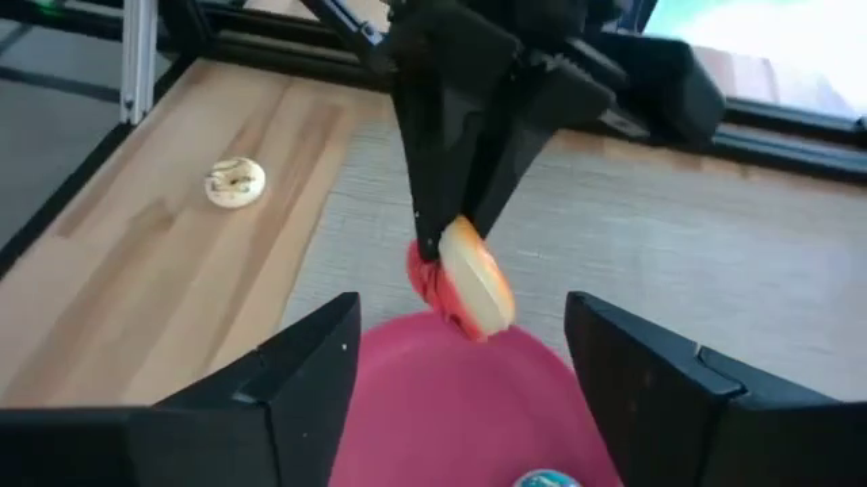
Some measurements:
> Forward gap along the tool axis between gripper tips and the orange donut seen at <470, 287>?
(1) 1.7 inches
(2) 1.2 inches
(2) 1.2 inches
